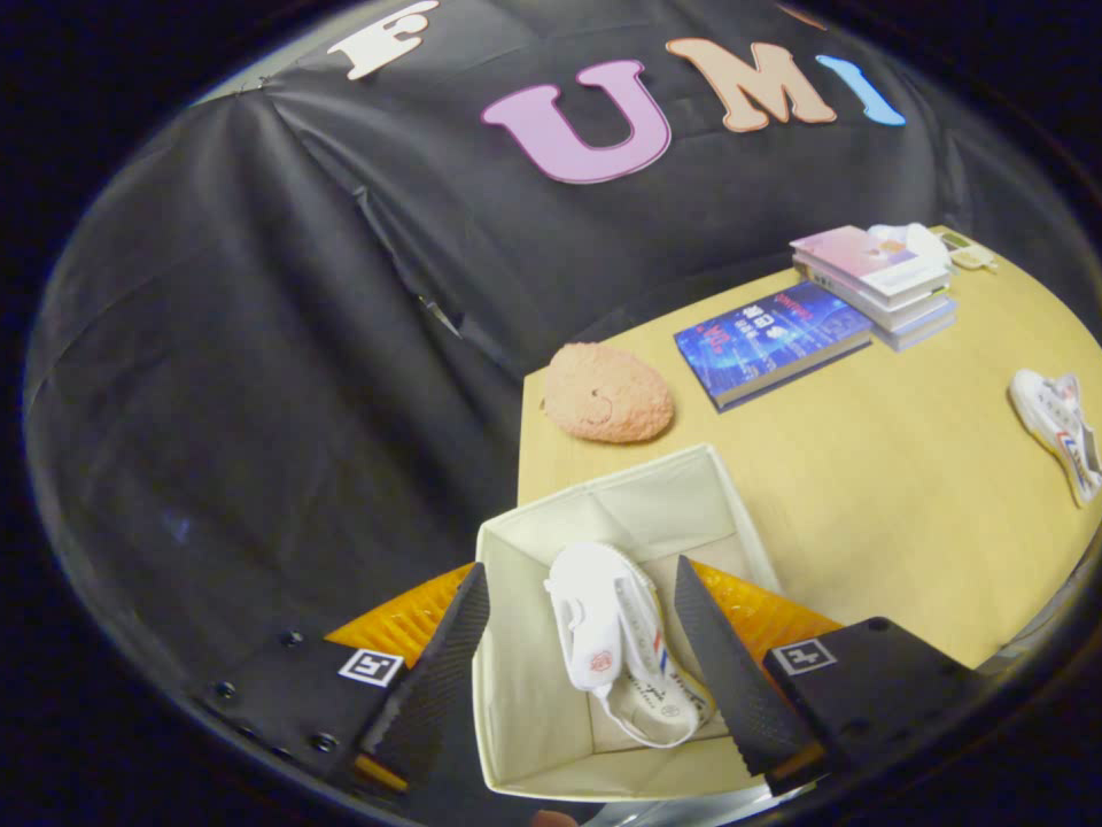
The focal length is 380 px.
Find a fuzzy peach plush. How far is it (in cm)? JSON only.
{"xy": [607, 394], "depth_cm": 44.4}
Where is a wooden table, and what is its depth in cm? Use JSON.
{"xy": [897, 482], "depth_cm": 28.1}
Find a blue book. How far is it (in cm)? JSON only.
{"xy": [769, 341], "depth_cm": 45.4}
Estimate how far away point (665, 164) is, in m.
0.528
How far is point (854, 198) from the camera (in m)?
0.519
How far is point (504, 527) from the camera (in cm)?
28.5
